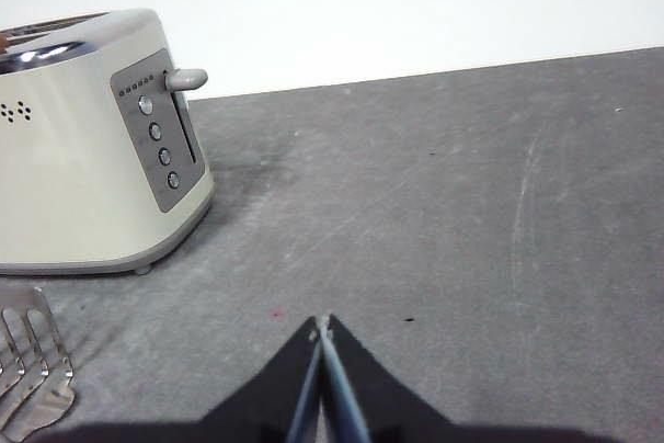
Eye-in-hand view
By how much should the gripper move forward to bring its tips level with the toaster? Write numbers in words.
nine inches
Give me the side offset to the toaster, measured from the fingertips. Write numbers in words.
left: six inches
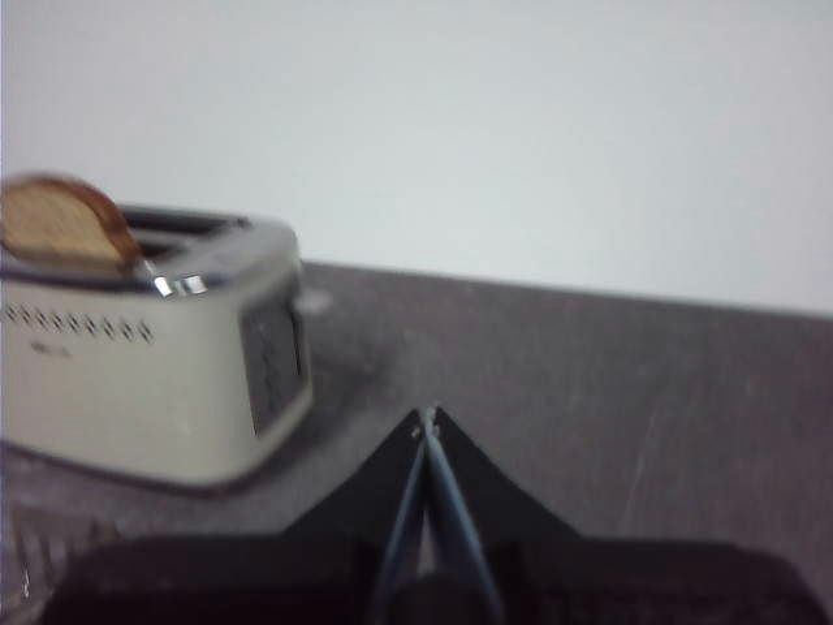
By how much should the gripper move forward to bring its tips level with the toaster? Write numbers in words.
nine inches
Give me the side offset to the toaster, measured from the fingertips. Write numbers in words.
left: seven inches
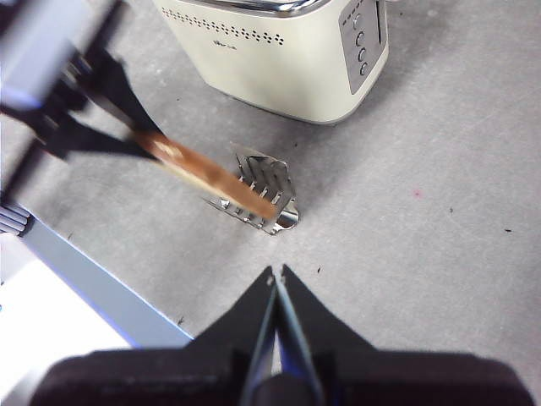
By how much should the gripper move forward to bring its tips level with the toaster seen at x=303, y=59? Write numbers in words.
eleven inches
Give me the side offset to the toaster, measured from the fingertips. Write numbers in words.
right: one inch
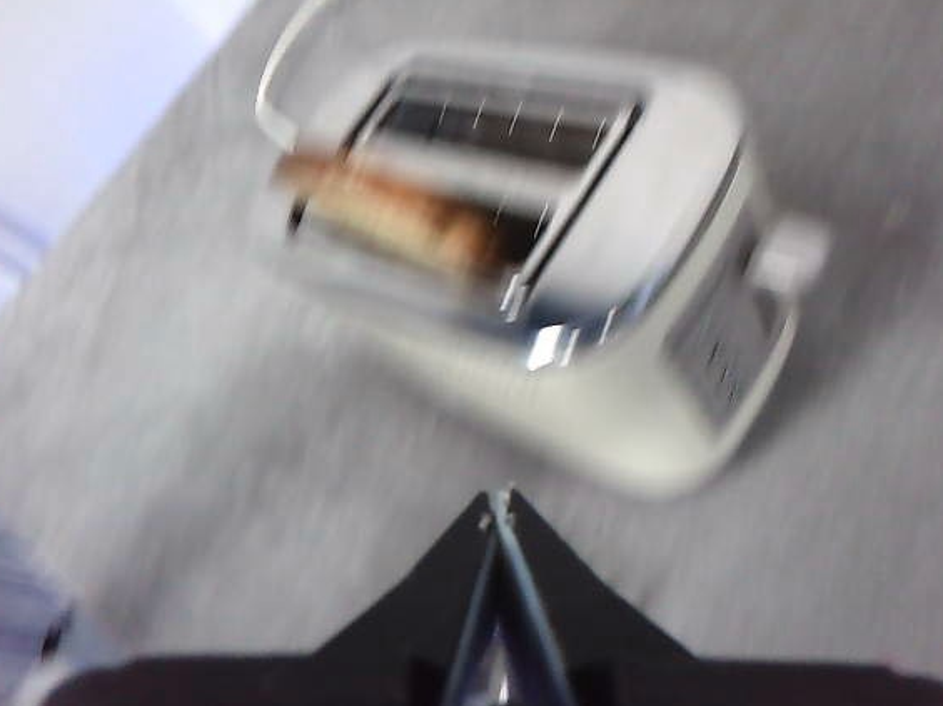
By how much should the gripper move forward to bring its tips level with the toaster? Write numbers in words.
six inches
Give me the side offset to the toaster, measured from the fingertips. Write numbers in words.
right: two inches
